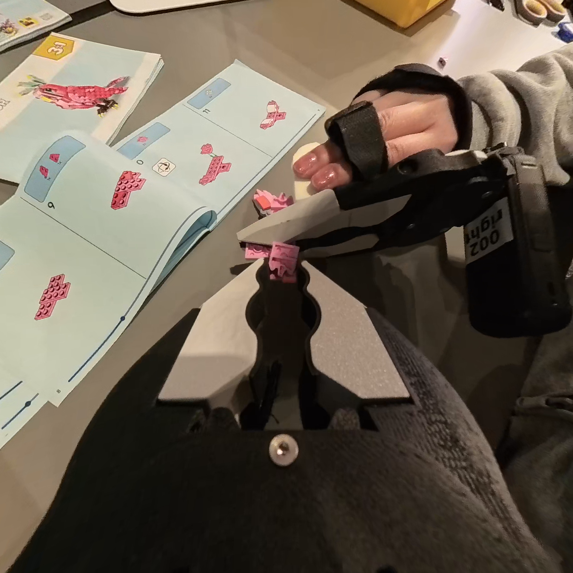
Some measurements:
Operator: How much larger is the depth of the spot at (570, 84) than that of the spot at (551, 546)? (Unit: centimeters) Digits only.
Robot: 6
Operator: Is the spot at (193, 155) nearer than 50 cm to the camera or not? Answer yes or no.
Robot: Yes
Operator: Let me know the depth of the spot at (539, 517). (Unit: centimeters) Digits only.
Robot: 14
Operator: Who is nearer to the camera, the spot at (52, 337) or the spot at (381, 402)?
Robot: spot at (381, 402)
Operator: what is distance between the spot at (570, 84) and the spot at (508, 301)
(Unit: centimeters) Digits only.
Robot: 21
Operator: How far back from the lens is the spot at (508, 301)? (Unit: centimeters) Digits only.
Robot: 13
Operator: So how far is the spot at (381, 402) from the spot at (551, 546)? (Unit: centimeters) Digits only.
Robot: 17
